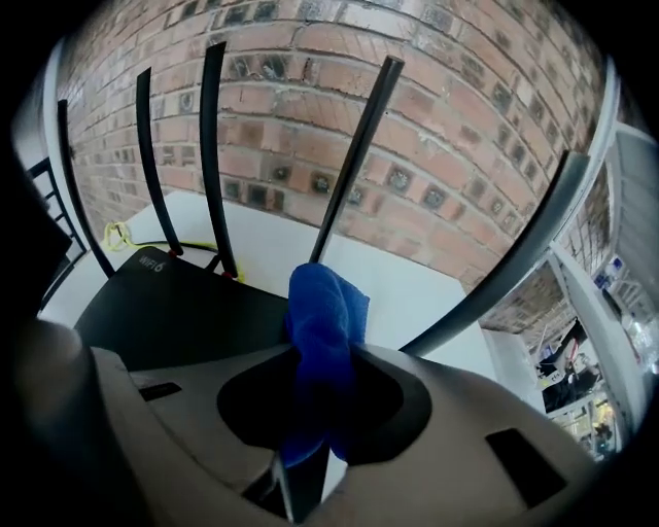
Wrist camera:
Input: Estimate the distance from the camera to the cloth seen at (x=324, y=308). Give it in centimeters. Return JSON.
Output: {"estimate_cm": 9.3}
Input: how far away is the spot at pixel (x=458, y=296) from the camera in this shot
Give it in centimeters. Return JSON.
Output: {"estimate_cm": 32.4}
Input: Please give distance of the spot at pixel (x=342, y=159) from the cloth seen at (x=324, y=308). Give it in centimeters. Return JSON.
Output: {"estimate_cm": 25.2}
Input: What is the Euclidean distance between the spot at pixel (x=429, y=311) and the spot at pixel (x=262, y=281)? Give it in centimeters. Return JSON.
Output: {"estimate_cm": 29.7}
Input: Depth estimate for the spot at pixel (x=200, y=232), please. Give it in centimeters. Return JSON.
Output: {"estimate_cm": 22.4}
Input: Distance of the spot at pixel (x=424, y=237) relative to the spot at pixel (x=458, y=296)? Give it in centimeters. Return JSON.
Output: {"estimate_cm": 18.6}
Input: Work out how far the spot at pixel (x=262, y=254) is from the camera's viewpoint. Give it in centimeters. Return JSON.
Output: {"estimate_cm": 23.6}
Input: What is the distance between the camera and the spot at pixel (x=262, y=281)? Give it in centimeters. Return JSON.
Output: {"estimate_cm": 20.4}
